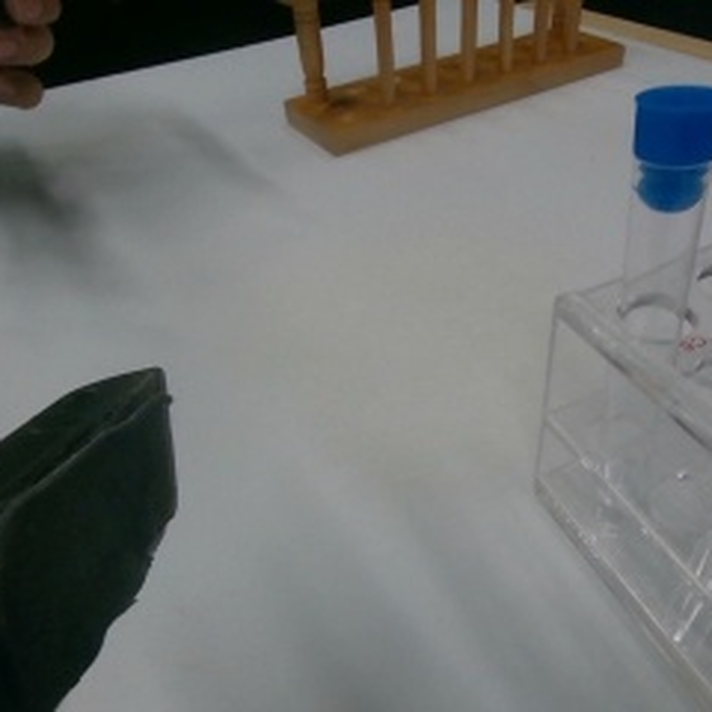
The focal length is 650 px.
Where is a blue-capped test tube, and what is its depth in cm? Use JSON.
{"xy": [680, 111], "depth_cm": 10.9}
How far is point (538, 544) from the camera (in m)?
0.181
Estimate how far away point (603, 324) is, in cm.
14.0
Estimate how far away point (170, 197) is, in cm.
35.3
